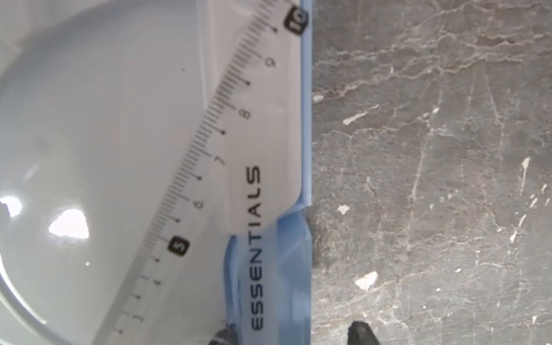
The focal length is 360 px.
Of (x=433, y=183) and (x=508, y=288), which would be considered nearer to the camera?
(x=433, y=183)

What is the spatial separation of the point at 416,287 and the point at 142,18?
114 millimetres

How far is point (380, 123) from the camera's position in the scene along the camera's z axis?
0.101 m

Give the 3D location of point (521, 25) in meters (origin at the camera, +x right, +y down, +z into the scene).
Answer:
(0.072, -0.041, 0.100)

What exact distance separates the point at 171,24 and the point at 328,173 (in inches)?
2.14

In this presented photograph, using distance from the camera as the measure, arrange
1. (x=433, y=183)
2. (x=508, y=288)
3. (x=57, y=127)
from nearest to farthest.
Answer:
(x=57, y=127) → (x=433, y=183) → (x=508, y=288)

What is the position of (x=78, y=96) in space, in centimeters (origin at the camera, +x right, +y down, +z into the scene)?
(-4.3, -1.6, 8.1)

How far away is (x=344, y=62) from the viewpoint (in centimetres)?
9.2

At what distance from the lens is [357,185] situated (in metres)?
0.107

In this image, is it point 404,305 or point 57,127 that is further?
point 404,305

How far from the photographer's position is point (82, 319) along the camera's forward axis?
0.099 metres

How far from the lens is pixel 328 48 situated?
9.0cm

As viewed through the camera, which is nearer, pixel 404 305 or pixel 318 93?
pixel 318 93

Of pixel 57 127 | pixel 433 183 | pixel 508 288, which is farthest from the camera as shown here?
pixel 508 288

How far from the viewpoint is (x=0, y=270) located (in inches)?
3.62

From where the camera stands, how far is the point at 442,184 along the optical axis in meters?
0.114

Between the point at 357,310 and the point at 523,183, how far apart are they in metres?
0.070

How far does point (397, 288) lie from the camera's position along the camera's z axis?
12.5cm

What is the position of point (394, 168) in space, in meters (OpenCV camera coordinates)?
(0.036, -0.001, 0.108)

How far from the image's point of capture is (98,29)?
0.076 meters

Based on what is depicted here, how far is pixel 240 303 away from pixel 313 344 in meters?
0.048

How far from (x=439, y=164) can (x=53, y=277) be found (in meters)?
0.111
